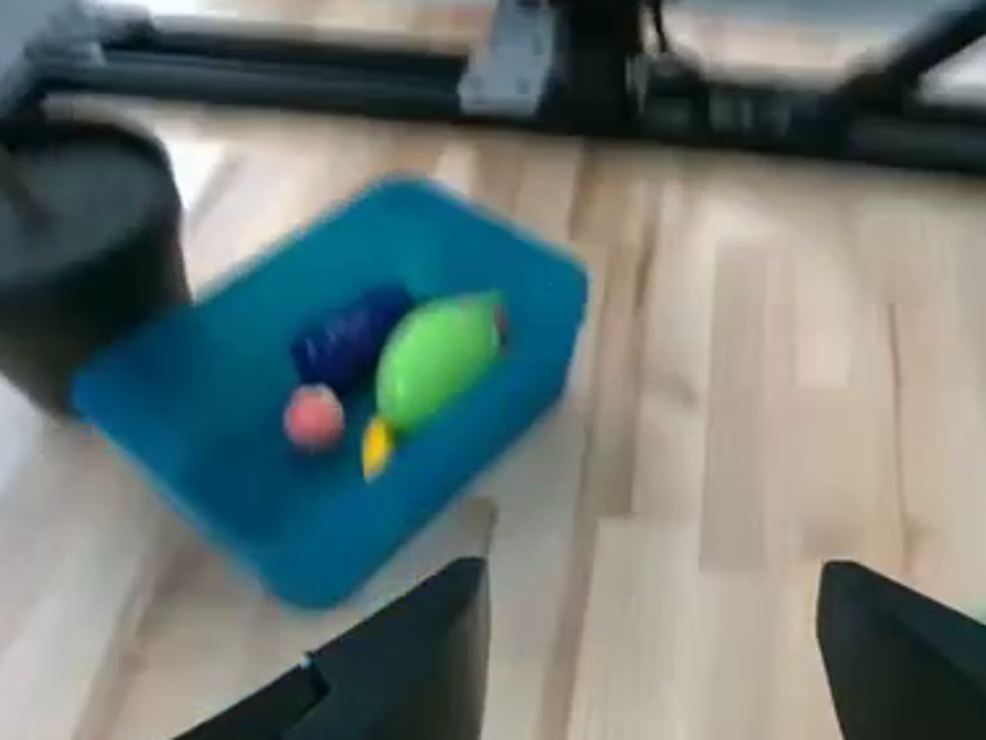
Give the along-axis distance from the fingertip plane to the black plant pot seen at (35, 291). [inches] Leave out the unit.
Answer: 10.2
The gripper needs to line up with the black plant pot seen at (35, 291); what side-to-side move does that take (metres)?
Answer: left by 0.242
